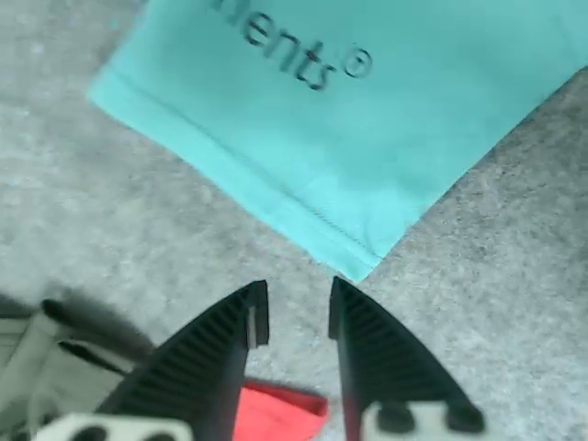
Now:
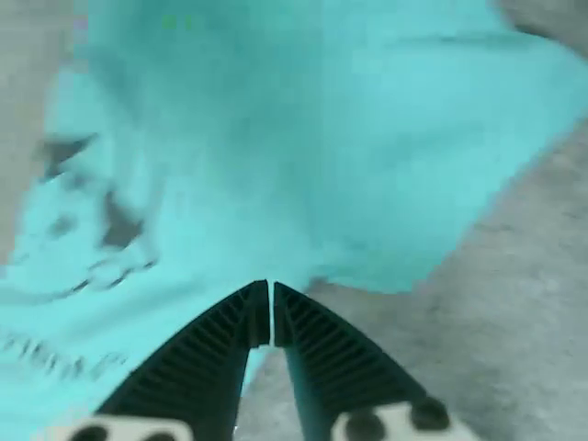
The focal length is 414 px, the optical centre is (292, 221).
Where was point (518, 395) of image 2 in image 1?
out of view
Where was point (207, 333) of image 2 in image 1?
on the gripper
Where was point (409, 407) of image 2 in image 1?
on the gripper
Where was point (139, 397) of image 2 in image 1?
on the gripper
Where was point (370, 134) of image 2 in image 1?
out of view
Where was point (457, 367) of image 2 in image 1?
out of view
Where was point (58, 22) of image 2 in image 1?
out of view
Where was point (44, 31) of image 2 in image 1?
out of view
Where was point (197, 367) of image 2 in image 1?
on the gripper
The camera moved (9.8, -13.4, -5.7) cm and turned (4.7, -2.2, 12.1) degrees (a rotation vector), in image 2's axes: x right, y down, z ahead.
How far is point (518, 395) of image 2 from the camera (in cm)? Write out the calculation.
In image 1: out of view, so can't triangulate
Depth by eye ≈ 23.4 cm
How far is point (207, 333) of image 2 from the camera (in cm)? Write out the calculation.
In image 1: it moves with the camera, so can't triangulate
Depth by eye ≈ 10.5 cm
